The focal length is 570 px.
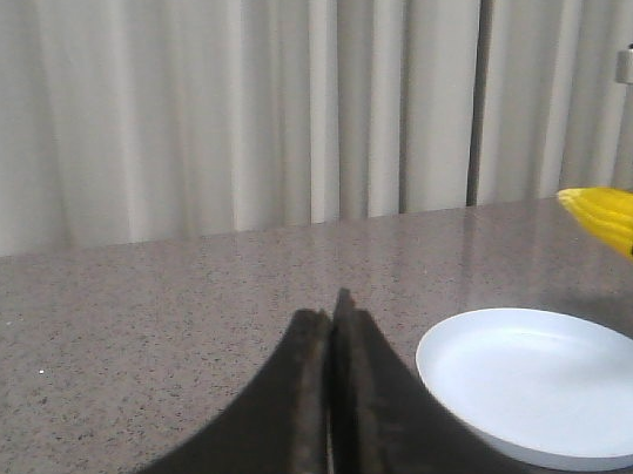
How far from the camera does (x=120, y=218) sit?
0.736m

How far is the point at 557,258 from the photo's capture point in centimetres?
66.4

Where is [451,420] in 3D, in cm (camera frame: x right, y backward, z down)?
(1.7, -7.2, 2.3)

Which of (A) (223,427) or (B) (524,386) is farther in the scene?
(B) (524,386)

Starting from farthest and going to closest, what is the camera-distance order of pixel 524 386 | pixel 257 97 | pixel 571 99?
pixel 571 99
pixel 257 97
pixel 524 386

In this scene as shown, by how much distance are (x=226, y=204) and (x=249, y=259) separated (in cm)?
12.3

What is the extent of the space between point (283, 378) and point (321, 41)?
69.3 cm

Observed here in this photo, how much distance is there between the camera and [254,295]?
591 mm

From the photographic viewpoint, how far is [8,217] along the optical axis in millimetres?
695

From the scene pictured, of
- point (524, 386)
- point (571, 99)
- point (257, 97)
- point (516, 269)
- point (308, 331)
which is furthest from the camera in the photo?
point (571, 99)

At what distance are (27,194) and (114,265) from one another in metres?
0.142

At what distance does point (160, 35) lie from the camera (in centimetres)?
68.9

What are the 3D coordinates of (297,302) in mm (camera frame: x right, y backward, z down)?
(-19, -574, 65)

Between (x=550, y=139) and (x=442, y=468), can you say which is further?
(x=550, y=139)

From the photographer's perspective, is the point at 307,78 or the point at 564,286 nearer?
the point at 564,286

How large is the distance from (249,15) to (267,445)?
2.291 feet

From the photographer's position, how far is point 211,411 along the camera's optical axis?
416mm

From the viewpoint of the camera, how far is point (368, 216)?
0.837 m

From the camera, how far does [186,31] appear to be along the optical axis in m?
0.699

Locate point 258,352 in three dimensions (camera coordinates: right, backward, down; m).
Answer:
(-0.048, -0.487, 0.097)

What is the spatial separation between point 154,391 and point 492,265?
389 mm

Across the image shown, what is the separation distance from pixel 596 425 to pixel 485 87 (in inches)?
21.74

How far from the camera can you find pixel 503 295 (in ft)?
1.904
